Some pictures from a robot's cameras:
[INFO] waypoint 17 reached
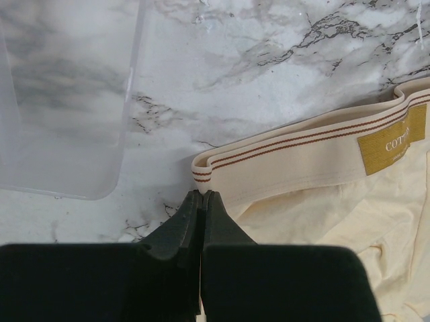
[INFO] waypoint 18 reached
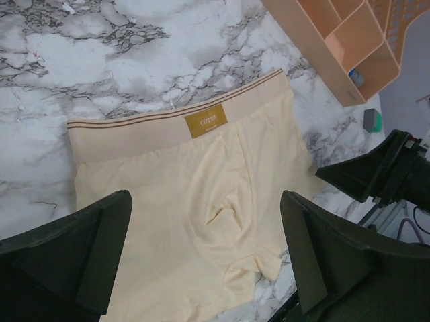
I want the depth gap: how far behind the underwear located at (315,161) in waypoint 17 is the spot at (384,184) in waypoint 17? 3.2 centimeters
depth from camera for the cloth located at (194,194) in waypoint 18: 28.7 centimeters
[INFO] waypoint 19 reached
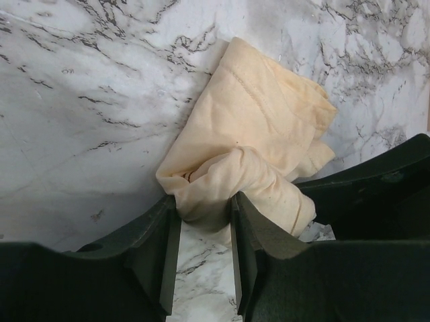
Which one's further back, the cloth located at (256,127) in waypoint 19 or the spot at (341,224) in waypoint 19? The spot at (341,224) in waypoint 19
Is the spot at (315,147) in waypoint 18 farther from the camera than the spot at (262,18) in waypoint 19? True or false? True
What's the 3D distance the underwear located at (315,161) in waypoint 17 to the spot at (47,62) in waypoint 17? 14.8 centimeters
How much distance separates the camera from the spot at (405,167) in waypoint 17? 18.7 centimeters
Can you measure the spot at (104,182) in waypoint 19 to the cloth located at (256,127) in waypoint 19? 8.9 centimeters
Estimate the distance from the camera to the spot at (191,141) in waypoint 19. 14.0 centimeters
